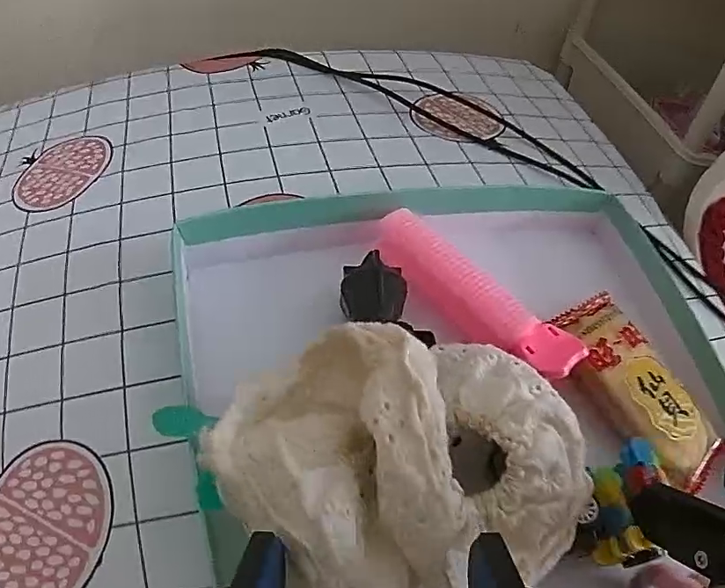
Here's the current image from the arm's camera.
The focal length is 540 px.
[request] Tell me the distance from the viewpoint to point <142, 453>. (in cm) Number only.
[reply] 18.7
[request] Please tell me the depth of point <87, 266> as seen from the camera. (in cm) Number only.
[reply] 24.1
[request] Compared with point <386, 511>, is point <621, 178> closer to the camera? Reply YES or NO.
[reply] NO
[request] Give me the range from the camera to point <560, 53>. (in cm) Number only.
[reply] 51.6
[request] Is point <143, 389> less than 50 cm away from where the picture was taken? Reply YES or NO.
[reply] YES
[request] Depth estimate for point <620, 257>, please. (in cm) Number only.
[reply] 27.1
